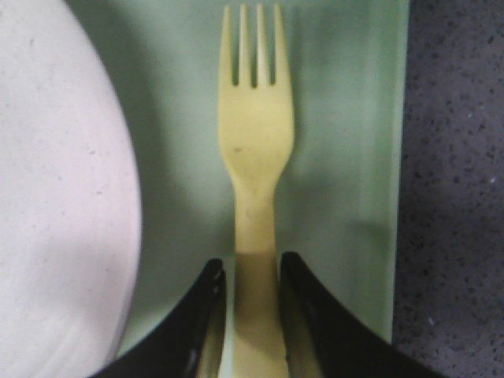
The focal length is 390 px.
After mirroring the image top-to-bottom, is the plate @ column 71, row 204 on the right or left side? Left
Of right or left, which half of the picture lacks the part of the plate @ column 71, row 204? Right
